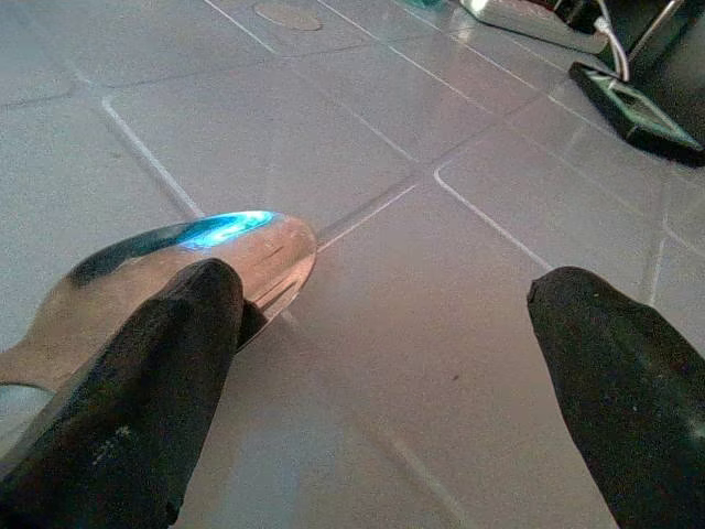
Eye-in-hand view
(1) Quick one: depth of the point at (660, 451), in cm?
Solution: Roughly 6.2 centimeters from the viewpoint.
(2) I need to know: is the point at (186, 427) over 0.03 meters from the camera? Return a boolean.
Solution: true
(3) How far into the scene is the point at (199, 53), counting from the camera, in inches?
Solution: It's 9.2 inches away.
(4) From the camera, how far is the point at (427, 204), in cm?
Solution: 20.6 centimeters, roughly.
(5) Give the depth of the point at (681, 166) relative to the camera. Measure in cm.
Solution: 35.9 centimeters or so.
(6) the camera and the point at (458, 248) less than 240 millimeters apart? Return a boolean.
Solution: true
